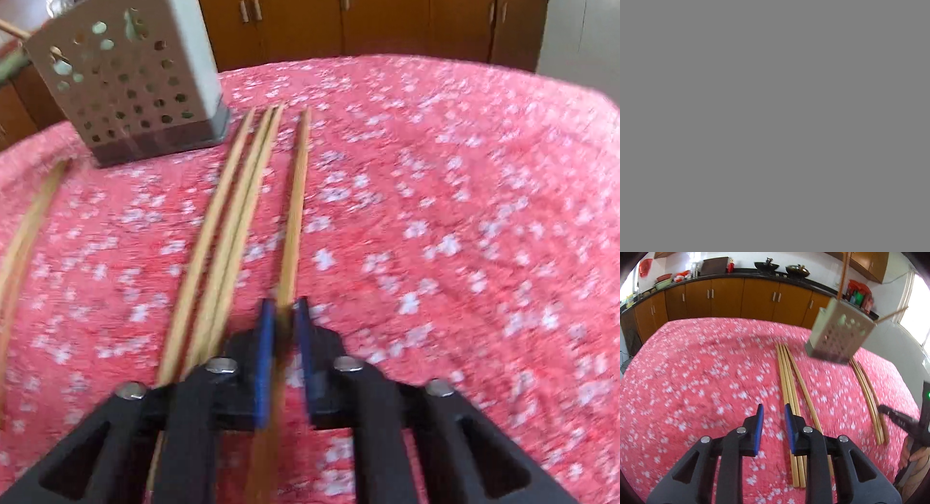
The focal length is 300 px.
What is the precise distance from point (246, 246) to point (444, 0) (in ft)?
4.779

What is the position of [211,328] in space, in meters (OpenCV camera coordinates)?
(-0.044, 0.035, 0.126)

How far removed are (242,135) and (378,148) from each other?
97 mm

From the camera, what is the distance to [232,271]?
142 mm

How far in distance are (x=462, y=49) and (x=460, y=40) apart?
0.197 feet

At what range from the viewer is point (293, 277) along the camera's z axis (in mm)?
138

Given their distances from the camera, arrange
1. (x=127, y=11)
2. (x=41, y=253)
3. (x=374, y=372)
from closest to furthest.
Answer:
(x=374, y=372), (x=127, y=11), (x=41, y=253)

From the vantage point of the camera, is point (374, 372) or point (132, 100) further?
point (132, 100)

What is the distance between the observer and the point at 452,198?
0.160 meters

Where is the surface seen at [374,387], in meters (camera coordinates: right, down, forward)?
(0.017, 0.034, 0.070)

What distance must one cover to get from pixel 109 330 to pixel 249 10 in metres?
1.319

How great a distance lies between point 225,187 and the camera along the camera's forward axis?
0.568 feet

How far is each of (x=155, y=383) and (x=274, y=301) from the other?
6.8 cm

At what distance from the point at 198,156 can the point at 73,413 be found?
18.9 centimetres

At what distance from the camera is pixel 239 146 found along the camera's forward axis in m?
0.194

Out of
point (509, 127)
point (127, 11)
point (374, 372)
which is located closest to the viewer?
point (374, 372)

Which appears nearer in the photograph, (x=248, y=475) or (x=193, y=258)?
(x=248, y=475)

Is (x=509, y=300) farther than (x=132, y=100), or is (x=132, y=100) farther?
(x=132, y=100)

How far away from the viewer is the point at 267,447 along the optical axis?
98 mm

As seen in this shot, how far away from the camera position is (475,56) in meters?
1.088

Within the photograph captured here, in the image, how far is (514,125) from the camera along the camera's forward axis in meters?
0.204

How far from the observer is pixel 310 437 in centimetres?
10.0

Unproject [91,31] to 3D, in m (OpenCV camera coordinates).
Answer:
(-0.133, -0.136, 0.108)
